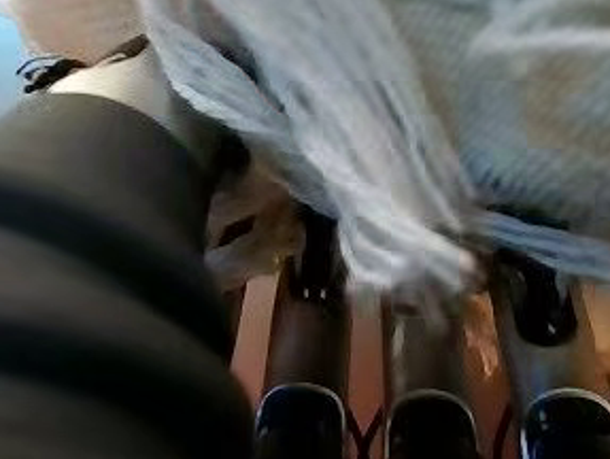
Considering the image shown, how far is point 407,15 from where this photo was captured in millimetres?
80

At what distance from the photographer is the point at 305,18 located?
0.267 ft

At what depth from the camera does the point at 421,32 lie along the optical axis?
81 mm

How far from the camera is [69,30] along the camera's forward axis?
0.107 meters

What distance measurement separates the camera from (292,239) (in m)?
0.113

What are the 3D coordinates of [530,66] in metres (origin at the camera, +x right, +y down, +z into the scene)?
(0.028, -0.020, 0.078)

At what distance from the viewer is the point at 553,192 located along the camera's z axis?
0.087 metres

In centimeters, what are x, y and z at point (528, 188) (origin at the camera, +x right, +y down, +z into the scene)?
(3.0, -0.6, 8.8)

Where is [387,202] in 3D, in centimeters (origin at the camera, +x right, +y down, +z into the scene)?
(1.1, -0.3, 8.7)

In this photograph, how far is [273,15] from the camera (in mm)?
81

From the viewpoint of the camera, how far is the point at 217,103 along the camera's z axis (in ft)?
0.285

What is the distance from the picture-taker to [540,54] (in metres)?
0.076
